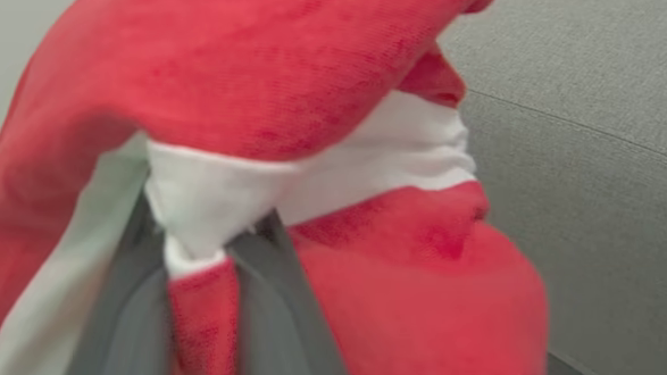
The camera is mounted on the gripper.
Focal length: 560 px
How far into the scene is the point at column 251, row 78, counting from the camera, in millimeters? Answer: Around 79 mm.
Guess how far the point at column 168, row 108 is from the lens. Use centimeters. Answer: Close to 7.4 cm.
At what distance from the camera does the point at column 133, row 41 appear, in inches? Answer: It's roughly 3.2 in from the lens.
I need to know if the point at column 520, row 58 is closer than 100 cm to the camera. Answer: yes
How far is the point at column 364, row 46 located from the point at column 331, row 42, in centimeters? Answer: About 0.6 cm, straight-line.
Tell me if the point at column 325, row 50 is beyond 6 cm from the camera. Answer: yes
